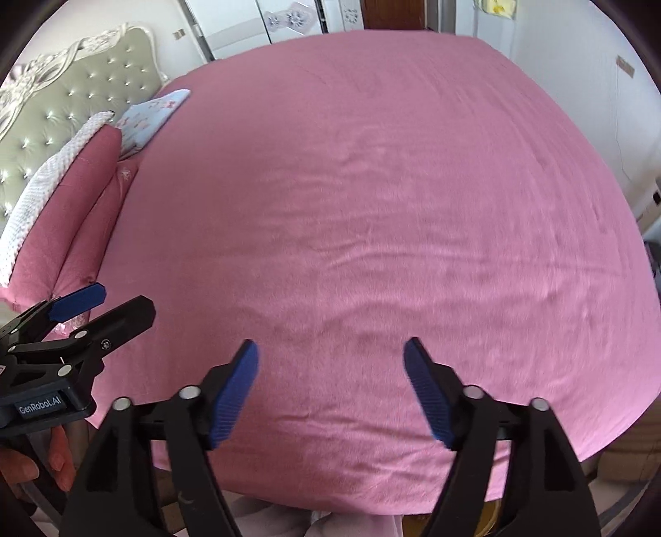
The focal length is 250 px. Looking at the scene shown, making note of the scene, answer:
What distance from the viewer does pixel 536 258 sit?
32.5 cm

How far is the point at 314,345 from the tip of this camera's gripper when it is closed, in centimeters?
22.9

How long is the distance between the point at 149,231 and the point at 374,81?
77.9 centimetres

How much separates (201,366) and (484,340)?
1.447ft

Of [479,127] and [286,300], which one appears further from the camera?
[479,127]

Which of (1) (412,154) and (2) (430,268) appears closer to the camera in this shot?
(2) (430,268)

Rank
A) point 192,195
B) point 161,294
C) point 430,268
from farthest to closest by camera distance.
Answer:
point 192,195 → point 161,294 → point 430,268

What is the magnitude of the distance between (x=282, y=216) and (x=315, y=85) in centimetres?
54.1

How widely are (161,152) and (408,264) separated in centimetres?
89.4

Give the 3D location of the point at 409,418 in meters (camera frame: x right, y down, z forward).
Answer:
(0.104, 0.183, 0.281)

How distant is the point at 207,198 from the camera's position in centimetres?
51.6

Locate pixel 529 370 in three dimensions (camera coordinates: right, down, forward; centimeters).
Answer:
(29.3, 13.5, 26.5)

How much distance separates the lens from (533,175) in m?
0.386

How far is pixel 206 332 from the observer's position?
39.2cm

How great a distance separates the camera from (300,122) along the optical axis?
0.561m

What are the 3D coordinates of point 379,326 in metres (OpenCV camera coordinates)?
(0.069, 0.067, 0.344)

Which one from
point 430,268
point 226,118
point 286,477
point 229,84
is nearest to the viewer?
point 286,477

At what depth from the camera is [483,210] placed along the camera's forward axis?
0.378 m

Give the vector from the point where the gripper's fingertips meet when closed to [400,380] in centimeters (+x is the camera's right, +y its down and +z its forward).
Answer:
(9.3, 9.9, 17.7)

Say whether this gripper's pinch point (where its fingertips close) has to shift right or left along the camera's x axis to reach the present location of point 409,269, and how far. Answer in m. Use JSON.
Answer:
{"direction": "right", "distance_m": 0.118}

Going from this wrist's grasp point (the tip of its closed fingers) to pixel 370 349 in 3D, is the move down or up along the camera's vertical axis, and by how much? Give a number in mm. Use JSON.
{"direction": "down", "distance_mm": 61}

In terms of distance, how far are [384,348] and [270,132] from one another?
57.4cm

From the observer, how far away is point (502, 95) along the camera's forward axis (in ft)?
1.679

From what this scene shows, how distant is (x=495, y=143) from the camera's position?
0.434 metres

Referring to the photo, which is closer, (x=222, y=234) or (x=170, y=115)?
(x=222, y=234)

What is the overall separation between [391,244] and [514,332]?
0.778ft

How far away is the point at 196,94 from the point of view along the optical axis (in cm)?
86.5
